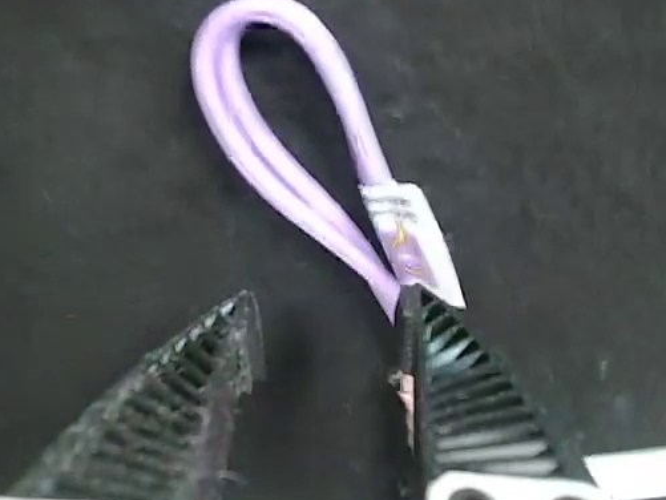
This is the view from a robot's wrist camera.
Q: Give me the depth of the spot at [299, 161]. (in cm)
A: 15.2
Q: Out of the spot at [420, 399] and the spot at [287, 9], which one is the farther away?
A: spot at [287, 9]
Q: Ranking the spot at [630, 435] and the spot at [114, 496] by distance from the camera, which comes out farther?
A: spot at [630, 435]
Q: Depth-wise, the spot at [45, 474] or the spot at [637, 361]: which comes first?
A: spot at [45, 474]
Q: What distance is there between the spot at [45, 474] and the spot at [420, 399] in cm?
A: 5.8
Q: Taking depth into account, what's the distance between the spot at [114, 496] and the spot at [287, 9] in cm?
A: 10.6
